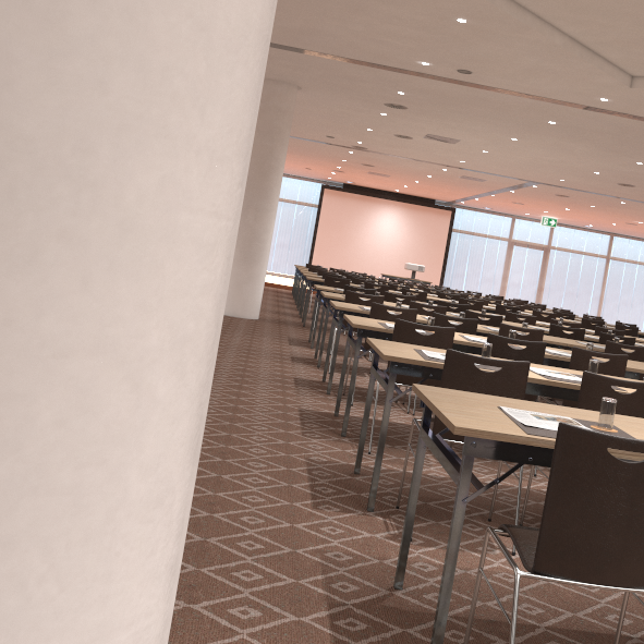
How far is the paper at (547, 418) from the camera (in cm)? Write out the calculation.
Endpoints: (504, 412), (587, 427)
Actual span ≈ 30.9 cm
Apparent span = √((587 − 504)² + (427 − 412)²) = 84 px
Focal length ≈ 970 px
Depth = focal length × actual span / apparent span = 970 × 30.9 / 84 = 356.8 cm
